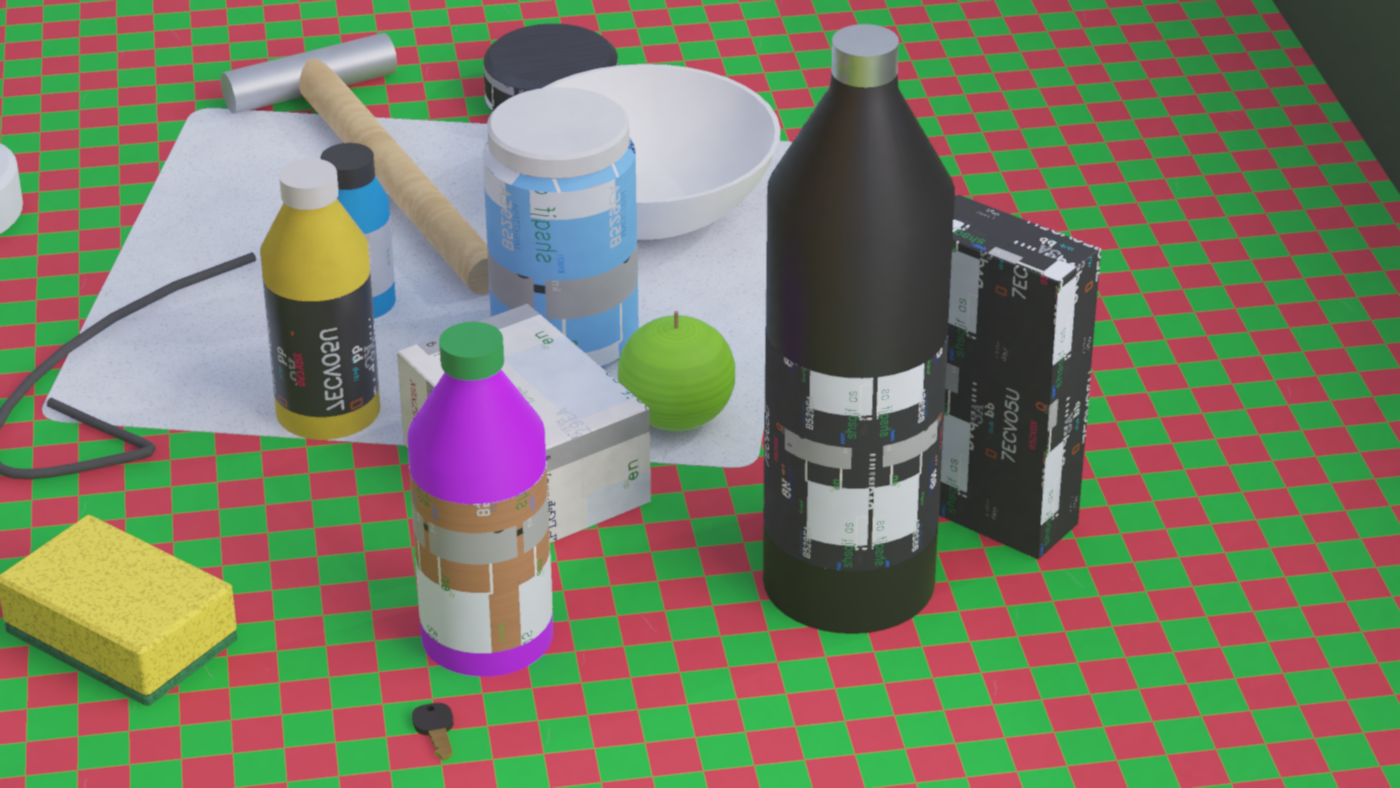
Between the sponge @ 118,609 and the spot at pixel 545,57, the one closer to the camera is the sponge @ 118,609.
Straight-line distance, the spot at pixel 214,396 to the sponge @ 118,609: 0.23 m.
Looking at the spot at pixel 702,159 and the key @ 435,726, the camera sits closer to the key @ 435,726.
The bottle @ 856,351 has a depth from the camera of 1.46 m.
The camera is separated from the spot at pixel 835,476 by 1.51 m.
